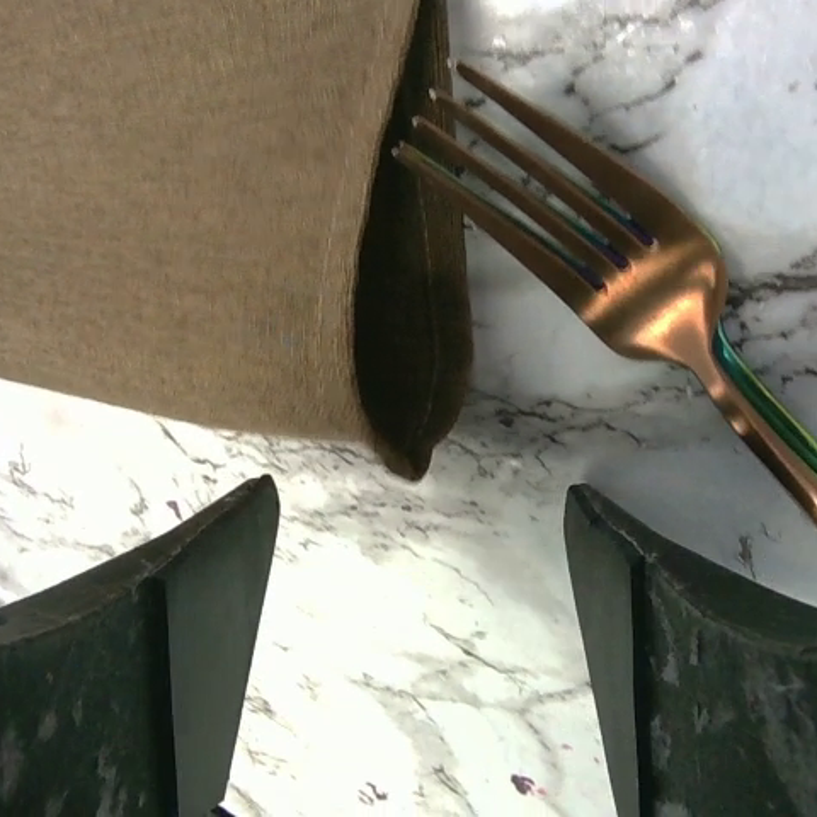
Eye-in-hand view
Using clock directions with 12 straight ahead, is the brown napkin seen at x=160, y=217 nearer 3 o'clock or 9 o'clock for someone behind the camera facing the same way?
9 o'clock

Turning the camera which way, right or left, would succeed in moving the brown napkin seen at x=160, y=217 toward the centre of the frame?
left

